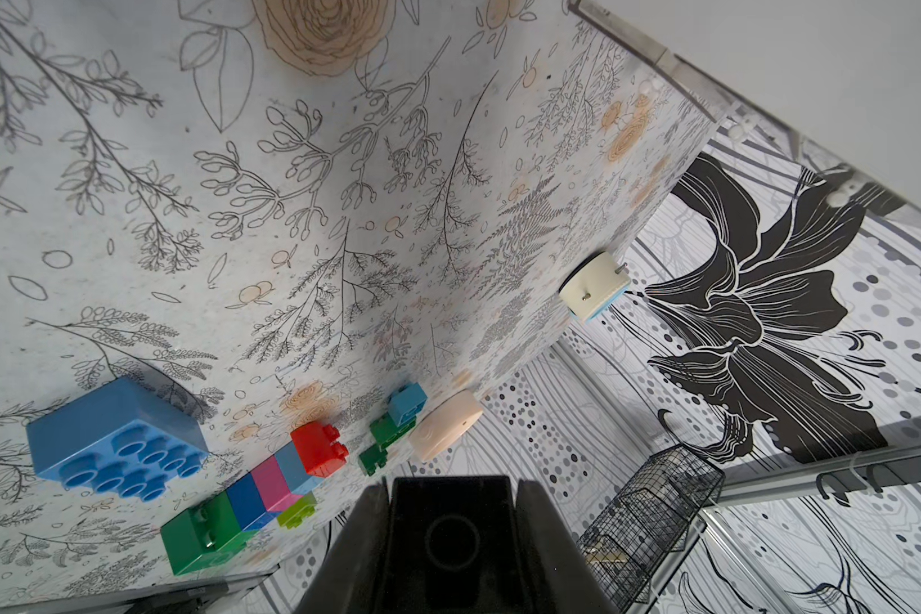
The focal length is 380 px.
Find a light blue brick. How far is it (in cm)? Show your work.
Position in the image: (408, 403)
Endpoints: (390, 416), (422, 389)
Size in the image = √((422 − 390)² + (416 − 389)²) = 42 px
Actual size ≈ 4.0 cm
Distance from the camera = focal length × actual size ÷ size in the image = 380 × 4.0 ÷ 42 = 36.2 cm
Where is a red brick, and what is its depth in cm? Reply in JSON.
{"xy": [319, 449], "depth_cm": 28.8}
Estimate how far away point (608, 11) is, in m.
0.144
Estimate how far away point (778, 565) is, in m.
0.722
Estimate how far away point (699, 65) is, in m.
0.126
